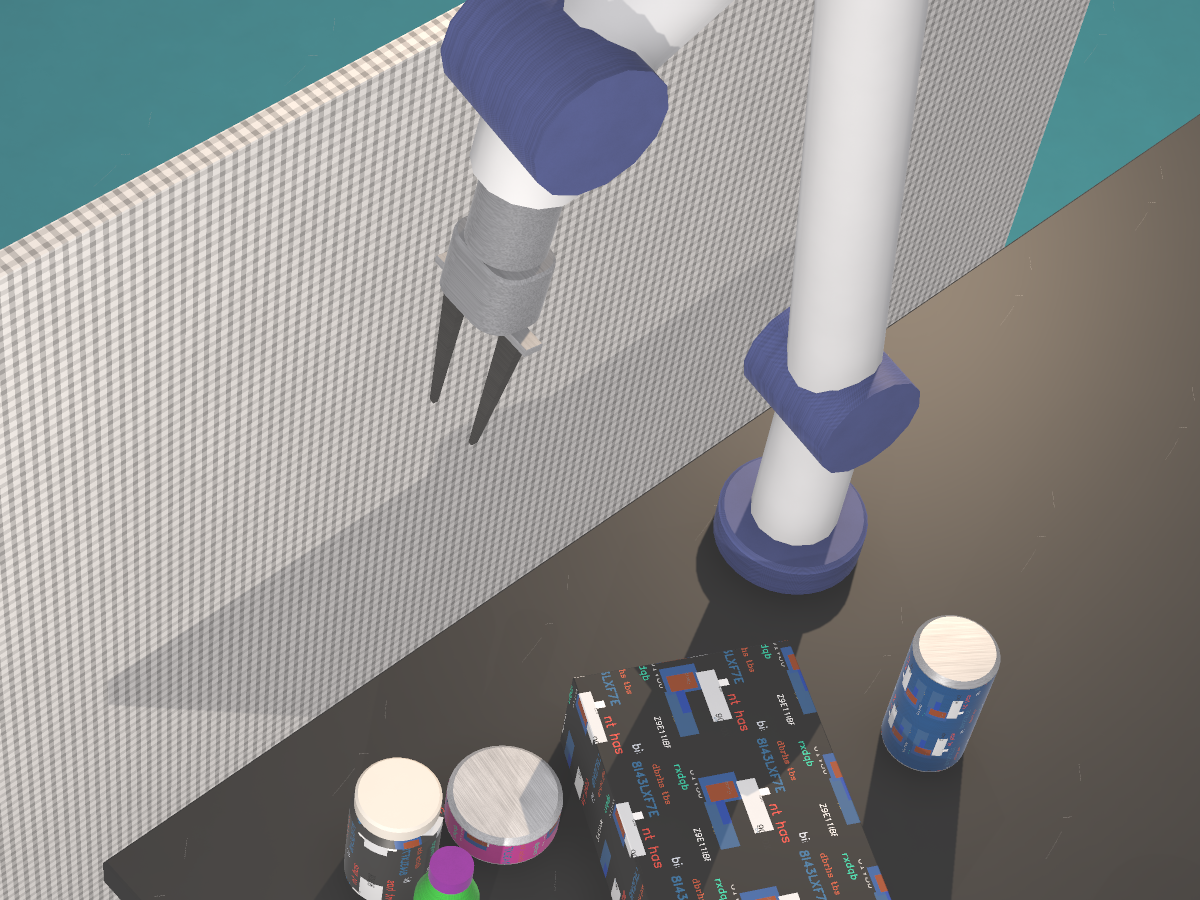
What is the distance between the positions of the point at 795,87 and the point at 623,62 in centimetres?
92.5

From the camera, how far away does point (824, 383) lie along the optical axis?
6.628ft

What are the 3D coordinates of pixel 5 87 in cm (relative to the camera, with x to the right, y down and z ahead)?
(-71.6, -43.6, 331.4)

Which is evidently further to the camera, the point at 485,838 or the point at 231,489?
the point at 231,489

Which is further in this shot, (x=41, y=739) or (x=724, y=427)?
(x=724, y=427)

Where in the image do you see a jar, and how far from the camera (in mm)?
[392,829], 1892 mm

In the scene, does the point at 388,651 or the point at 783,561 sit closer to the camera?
the point at 783,561

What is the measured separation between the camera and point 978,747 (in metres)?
2.12

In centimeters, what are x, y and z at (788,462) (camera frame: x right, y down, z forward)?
(14.4, 1.0, 211.0)

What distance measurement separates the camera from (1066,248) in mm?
2473

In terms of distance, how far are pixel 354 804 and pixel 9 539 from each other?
329 millimetres

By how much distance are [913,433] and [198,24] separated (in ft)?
4.73

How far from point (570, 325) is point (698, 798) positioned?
599 millimetres

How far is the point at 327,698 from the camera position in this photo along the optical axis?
8.442 ft

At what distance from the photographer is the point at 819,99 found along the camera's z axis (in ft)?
5.84

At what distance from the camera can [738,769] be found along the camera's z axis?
198.0 centimetres

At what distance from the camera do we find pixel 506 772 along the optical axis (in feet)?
6.61

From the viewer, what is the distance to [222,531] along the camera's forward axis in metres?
2.22
